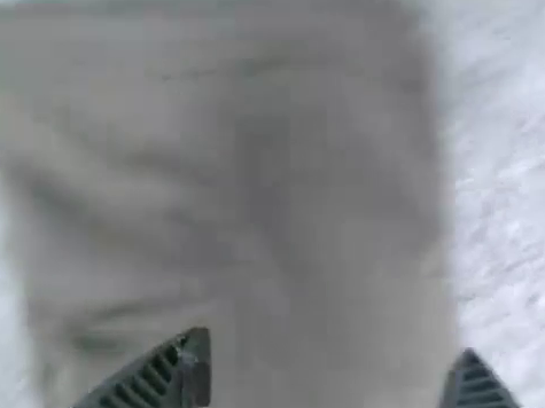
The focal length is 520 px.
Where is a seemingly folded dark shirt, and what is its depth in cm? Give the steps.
Location: (212, 191)
Edges: (9, 244), (444, 206)
Apparent size = sqrt((444 - 9)^2 + (244 - 206)^2) = 437 px
True size: about 16.2 cm
Distance from the camera = focal length * true size / apparent size = 520 * 16.2 / 437 = 19.3 cm
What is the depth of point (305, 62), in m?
0.184
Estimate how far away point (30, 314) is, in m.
0.194
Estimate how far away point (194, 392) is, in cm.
12.1
